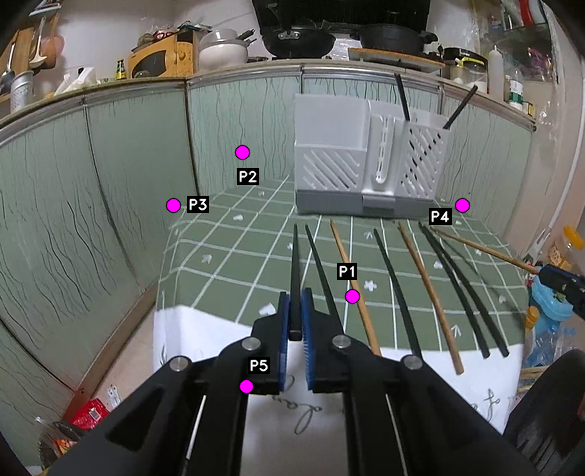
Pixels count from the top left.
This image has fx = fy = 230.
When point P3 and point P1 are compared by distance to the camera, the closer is point P1.
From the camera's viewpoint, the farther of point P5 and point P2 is point P2.
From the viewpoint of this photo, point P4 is 66.6 centimetres away.
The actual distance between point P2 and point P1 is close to 72.6 centimetres.
